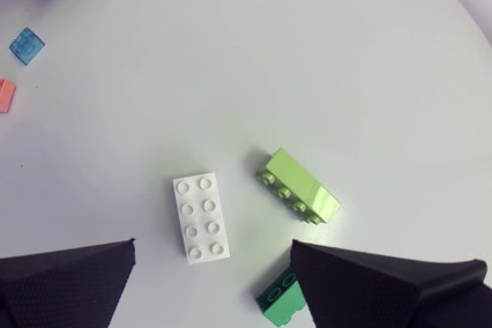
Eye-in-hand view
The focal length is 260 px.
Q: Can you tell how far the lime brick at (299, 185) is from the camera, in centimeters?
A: 18.0 cm
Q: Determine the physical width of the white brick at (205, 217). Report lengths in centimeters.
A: 3.1 cm
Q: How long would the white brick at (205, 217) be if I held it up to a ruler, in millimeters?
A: 62 mm
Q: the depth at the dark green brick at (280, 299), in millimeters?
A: 171 mm
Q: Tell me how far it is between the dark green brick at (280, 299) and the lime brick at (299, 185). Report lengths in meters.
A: 0.084 m
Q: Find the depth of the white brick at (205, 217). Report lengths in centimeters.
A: 18.7 cm
